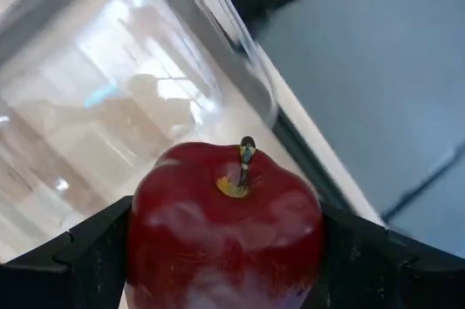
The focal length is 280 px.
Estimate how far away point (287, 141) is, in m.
0.33
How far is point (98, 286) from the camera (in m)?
0.07
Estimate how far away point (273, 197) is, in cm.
8.0
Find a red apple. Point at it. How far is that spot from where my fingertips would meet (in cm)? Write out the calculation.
Where the fingertips would meet: pixel (217, 208), depth ≈ 11.0 cm
Red apple: pixel (224, 247), depth ≈ 7.1 cm
Forward = object depth − fingertip depth = 7.1 − 11.0 = -3.9 cm
Right of the fingertips ≈ -0.2 cm
Down from the fingertips ≈ 0.3 cm
Distance = √(forward² + right² + down²) = √((-3.9)² + (-0.2)² + 0.3²) = 3.9 cm
